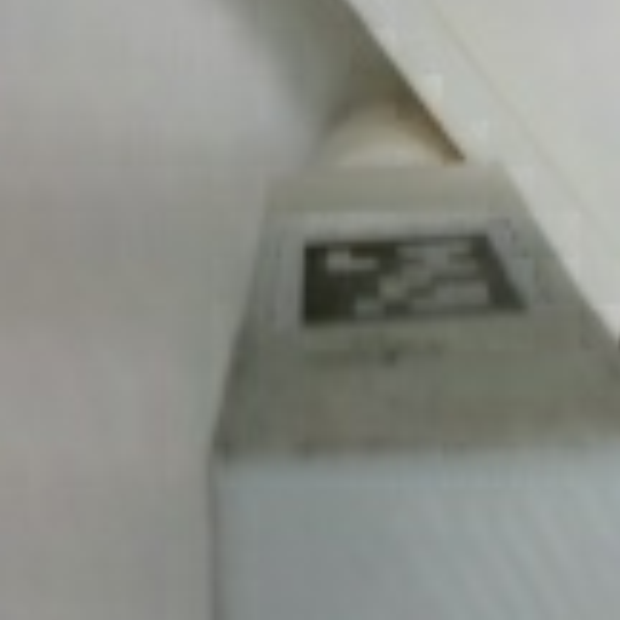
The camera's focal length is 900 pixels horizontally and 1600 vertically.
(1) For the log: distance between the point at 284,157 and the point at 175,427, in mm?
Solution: 32 mm
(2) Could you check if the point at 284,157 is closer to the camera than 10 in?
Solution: yes
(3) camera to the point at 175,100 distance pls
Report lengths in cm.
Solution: 14.8 cm
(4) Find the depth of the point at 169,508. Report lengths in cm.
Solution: 15.8 cm
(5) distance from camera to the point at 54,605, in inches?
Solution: 6.4 in
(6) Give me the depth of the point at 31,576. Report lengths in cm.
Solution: 16.2 cm
